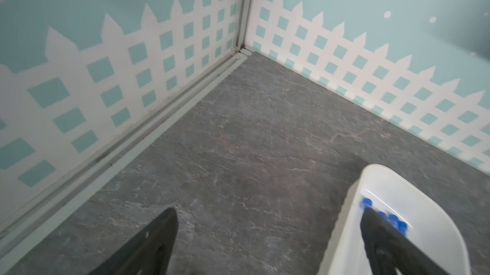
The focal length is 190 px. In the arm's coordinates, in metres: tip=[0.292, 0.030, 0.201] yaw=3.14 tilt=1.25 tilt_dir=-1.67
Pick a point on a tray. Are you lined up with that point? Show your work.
Tray: pixel (344, 239)
Going straight down, the gripper lands at: (224, 268)
Gap right in the image ≈ 0.135 m
Gap up in the image ≈ 0.023 m
Image right, in the arm's axes = (cos(yaw), sin(yaw)) = (cos(3.14), sin(3.14)) = (-1.000, 0.002)
Image up, in the arm's axes = (-sin(yaw), cos(yaw)) = (-0.002, -1.000)
Move = gap right · image right + gap up · image up = 0.135 · (-1.000, 0.002) + 0.023 · (-0.002, -1.000) = (-0.135, -0.023) m
New position = tip + move = (0.292, 0.030) + (-0.135, -0.023) = (0.157, 0.007) m
Distance to move = √((-0.135)² + (-0.023)²) = 0.137 m
Lined up (within 0.02 m)? 0.137 ≥ 0.02, so no
